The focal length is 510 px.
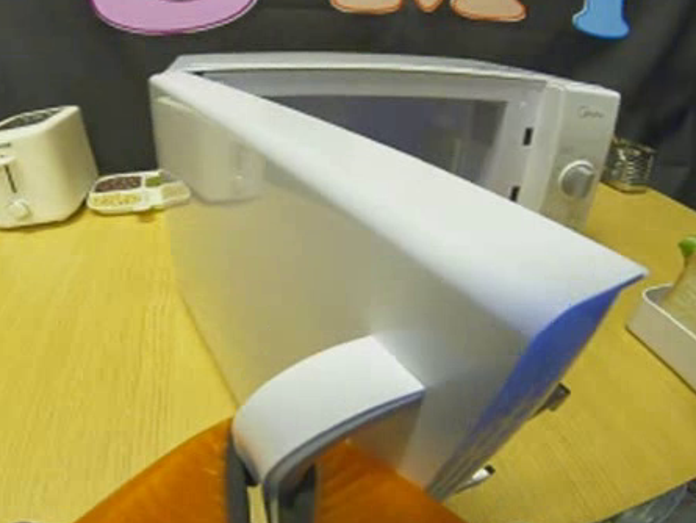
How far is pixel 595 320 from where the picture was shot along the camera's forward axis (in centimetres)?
9.5

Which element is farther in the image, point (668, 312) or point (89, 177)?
point (89, 177)

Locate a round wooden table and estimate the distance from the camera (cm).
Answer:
(5, 370), 30.6 cm

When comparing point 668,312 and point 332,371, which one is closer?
point 332,371

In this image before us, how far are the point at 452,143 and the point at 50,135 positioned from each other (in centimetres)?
45.6

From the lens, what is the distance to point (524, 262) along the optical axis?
9.4cm

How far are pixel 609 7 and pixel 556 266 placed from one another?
37.55 inches

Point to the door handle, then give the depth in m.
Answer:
(322, 403), 0.111 m

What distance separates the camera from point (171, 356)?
35.3 centimetres

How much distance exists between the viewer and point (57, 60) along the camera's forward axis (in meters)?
0.613

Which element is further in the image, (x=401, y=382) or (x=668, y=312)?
(x=668, y=312)

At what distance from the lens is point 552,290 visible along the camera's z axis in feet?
0.280

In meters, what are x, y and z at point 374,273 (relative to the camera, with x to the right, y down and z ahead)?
(0.006, 0.003, 0.119)

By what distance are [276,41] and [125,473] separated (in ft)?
2.246

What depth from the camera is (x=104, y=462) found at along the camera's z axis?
251 millimetres

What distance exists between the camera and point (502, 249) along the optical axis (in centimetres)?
9.8

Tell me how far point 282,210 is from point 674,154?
1101mm

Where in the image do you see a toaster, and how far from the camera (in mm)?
(30, 165), 487 mm

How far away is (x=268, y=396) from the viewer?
0.382ft

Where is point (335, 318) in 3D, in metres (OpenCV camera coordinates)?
(-0.003, 0.019, 0.142)
